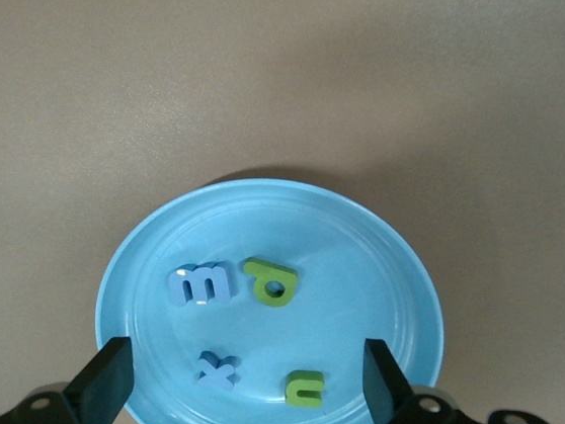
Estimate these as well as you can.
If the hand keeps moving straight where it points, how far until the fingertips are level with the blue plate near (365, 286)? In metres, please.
0.070 m
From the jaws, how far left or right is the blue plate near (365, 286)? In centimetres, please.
6.5 cm right
